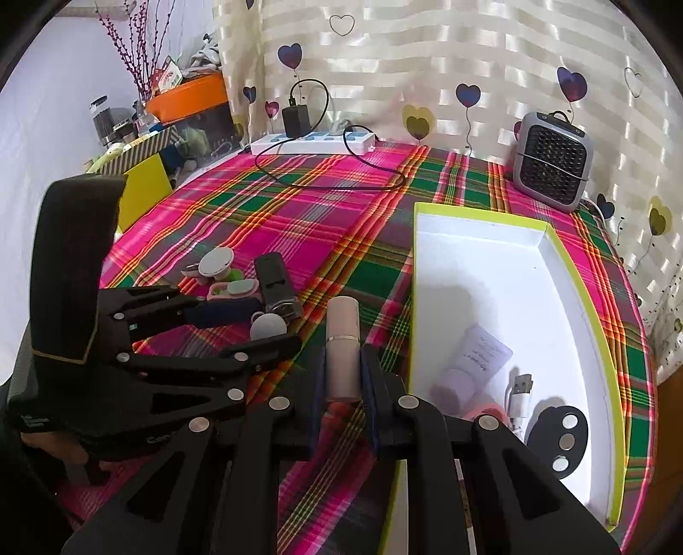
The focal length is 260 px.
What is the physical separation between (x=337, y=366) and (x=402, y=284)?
0.117 m

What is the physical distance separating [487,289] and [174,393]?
0.733 ft

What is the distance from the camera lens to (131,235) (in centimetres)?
33.5

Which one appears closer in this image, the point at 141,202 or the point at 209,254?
the point at 209,254

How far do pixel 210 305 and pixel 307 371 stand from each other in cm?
10.0

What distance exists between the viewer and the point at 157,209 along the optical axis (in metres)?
0.382

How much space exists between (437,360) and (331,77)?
0.535 metres

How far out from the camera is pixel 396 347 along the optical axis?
17.2 centimetres

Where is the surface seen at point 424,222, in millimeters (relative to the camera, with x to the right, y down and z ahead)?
(82, -61, 239)

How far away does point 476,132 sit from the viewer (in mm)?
368

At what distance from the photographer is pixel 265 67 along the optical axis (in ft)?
1.412

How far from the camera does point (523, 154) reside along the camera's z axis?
271 mm

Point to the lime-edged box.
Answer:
(606, 363)

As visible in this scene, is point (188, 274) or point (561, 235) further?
point (561, 235)

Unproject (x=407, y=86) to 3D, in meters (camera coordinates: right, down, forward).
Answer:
(0.121, -0.360, 0.361)

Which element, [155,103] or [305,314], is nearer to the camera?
[305,314]

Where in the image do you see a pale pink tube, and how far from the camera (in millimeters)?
(343, 341), 118 millimeters

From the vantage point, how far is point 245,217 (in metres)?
0.305

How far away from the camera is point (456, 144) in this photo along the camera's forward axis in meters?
0.408
